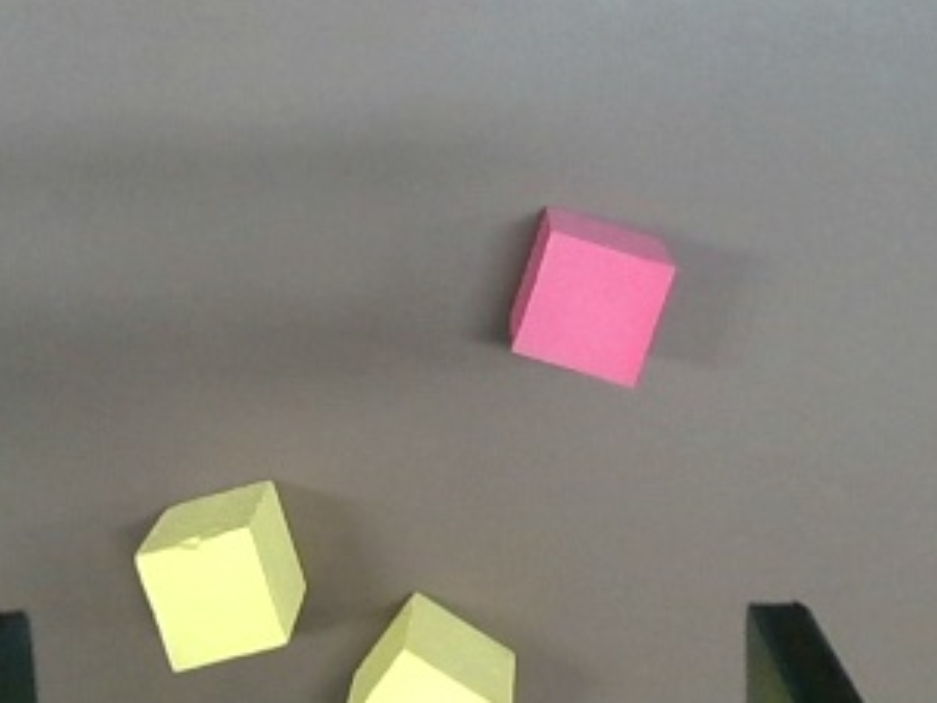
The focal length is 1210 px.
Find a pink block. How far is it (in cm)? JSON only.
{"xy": [601, 276], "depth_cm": 54.1}
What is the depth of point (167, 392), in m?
0.621
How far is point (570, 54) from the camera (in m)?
0.587
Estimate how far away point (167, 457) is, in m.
0.627
